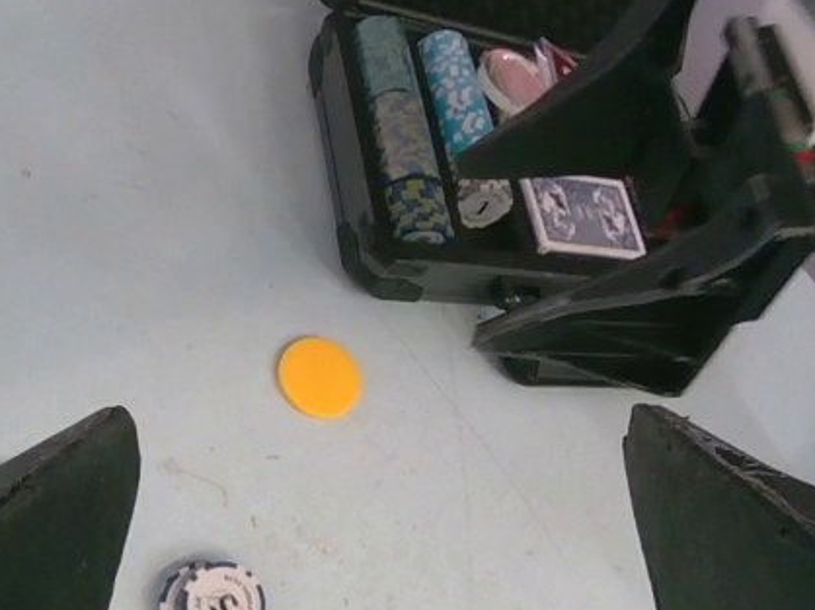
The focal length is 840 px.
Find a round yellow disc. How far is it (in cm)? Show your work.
Location: (318, 373)
Edges: (281, 358), (357, 397)
Apparent size = sqrt((357 - 281)^2 + (397 - 358)^2) = 85 px
True size ≈ 5.0 cm
Distance = focal length * true size / apparent size = 840 * 5.0 / 85 = 49.4 cm
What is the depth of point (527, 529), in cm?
50.1
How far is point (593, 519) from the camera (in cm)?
52.6
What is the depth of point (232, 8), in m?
0.605
